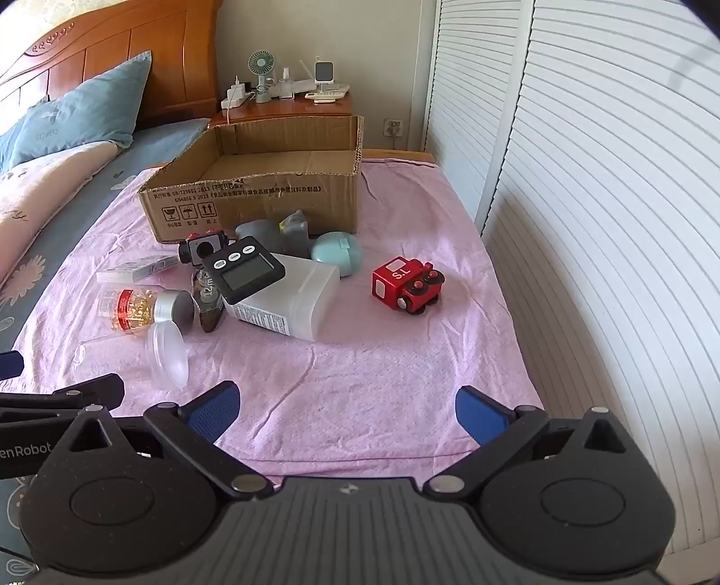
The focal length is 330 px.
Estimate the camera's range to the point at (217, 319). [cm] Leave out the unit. 28.5
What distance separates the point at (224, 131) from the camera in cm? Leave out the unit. 48.7
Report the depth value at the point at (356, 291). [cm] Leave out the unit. 31.5
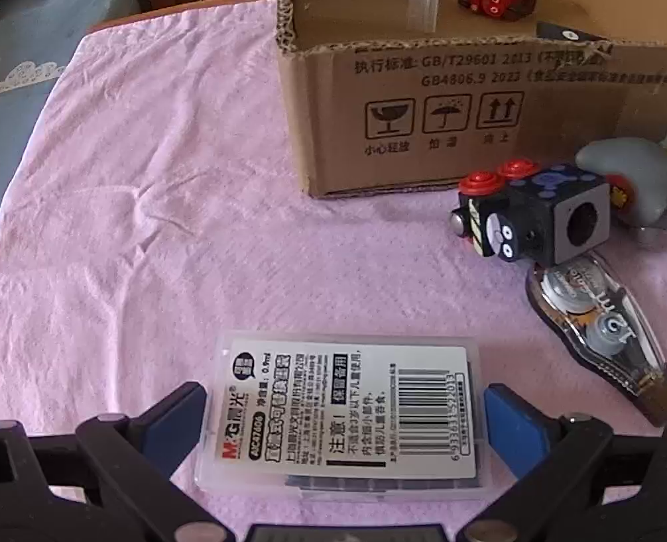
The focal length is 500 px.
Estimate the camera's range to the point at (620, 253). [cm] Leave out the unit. 20.1
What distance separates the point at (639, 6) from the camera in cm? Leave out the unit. 26.4
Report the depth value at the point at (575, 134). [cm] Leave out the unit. 20.8
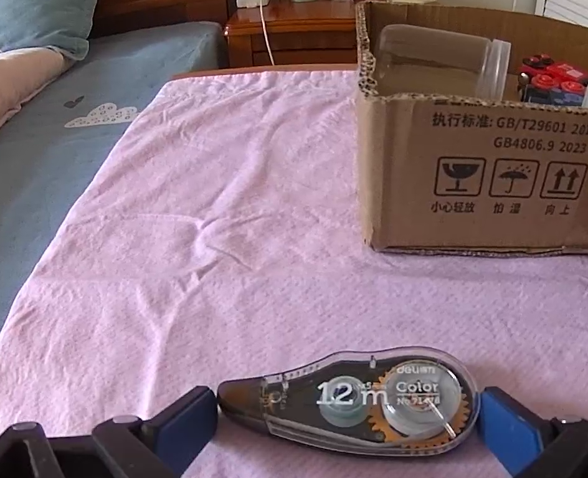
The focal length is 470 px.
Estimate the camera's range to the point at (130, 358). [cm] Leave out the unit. 17.7
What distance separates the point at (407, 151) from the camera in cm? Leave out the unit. 17.5
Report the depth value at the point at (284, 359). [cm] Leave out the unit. 17.2
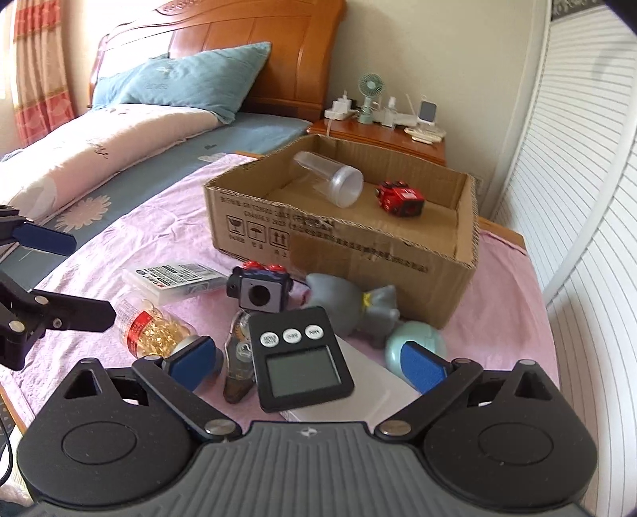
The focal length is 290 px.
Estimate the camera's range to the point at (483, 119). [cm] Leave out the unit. 98.0
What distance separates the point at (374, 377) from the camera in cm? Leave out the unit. 17.0
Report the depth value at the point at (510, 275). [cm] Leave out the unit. 31.8
